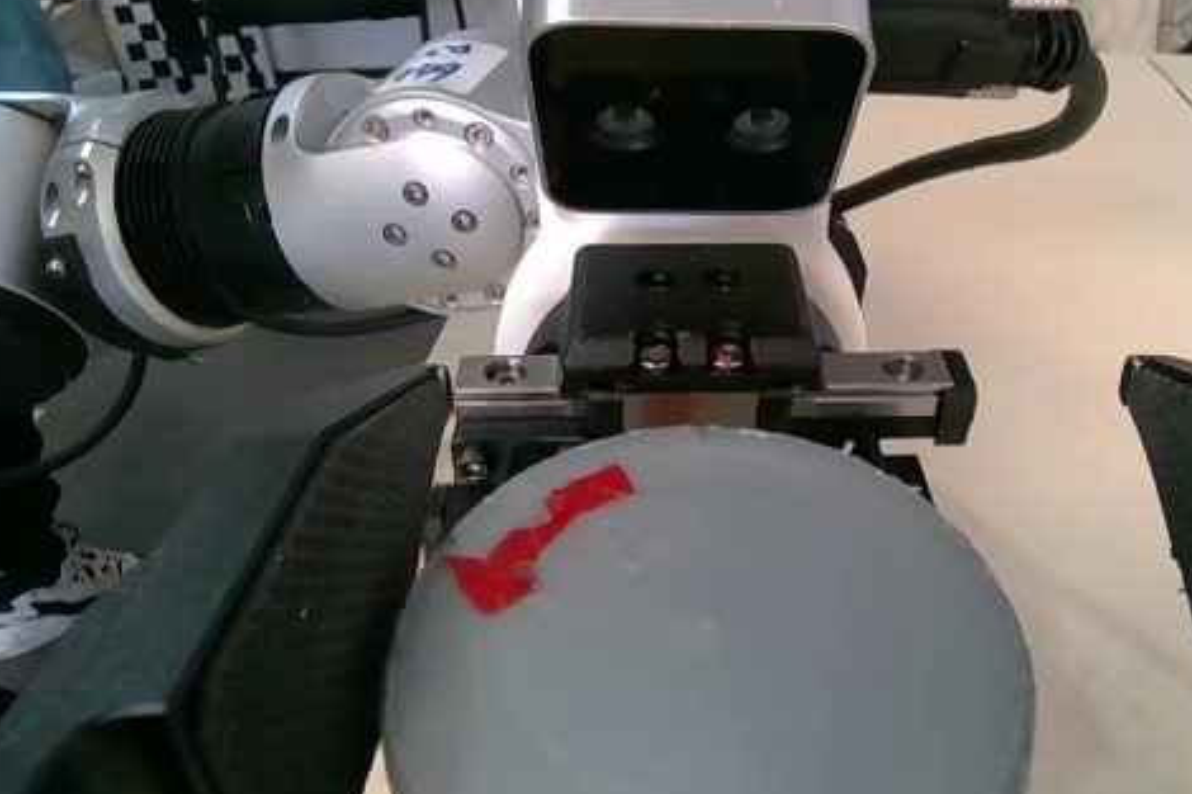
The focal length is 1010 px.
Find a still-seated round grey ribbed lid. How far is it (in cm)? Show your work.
Position in the image: (711, 691)
Opposite edges: (389, 681), (1030, 681)
Apparent size = 1030 - 389 = 641 px
Actual size ≈ 4.5 cm
Depth = focal length · actual size / apparent size = 1010 · 4.5 / 641 = 7.1 cm
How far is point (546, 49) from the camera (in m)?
0.116
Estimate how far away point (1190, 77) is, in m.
0.619
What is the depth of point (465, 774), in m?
0.067
